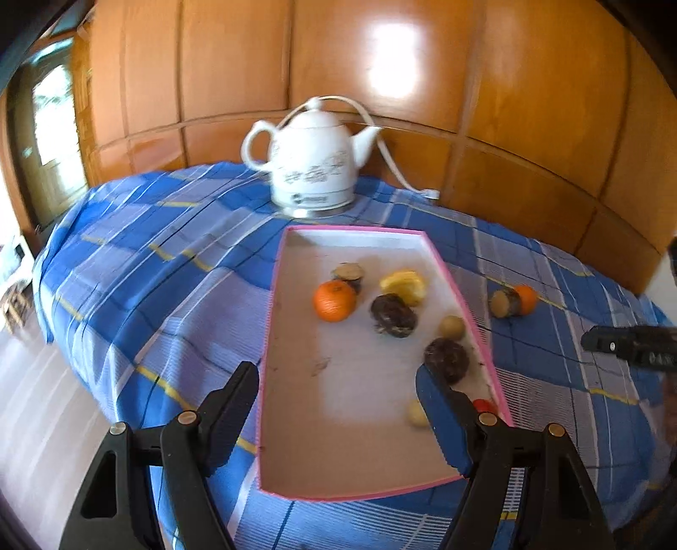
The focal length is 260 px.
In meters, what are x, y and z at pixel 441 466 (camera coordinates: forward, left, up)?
(0.158, -0.081, -0.132)

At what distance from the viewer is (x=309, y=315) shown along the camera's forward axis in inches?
10.27

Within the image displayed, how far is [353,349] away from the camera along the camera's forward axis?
0.235 metres

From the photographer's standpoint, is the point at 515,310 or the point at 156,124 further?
the point at 156,124

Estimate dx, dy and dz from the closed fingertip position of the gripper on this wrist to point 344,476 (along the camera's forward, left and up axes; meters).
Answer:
(0.022, -0.006, -0.094)

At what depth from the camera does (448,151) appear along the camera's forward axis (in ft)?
1.474

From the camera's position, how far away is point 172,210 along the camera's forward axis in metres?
0.445

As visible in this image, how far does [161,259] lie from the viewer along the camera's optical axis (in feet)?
1.035

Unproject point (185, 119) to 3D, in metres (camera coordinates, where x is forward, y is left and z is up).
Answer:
(0.554, 0.459, 0.534)

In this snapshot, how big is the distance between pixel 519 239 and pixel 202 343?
1.908 feet

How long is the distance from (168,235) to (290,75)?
44.3cm

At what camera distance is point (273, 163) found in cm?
38.1

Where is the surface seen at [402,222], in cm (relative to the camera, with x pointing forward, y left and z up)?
(42.0, -11.2, 12.3)

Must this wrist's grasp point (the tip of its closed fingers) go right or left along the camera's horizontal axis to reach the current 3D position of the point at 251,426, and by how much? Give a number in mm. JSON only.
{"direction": "left", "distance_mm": 67}

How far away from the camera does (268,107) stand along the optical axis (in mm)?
494

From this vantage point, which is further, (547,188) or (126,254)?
(547,188)

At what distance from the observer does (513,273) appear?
14.09 inches

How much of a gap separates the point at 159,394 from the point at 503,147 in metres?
0.675

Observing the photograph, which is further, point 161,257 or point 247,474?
point 161,257

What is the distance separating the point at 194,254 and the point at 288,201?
0.586 feet

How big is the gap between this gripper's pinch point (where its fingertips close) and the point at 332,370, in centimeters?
9.2

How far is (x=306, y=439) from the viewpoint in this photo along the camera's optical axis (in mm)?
172

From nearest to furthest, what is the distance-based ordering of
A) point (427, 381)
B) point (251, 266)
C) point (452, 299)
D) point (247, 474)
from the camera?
point (427, 381) < point (247, 474) < point (452, 299) < point (251, 266)

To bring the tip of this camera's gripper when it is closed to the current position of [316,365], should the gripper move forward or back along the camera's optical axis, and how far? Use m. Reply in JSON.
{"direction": "forward", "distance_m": 0.090}

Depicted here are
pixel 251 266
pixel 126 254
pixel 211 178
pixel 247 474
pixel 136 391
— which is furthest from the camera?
pixel 211 178

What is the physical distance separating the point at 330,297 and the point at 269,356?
75 mm

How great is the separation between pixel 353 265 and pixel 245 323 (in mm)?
131
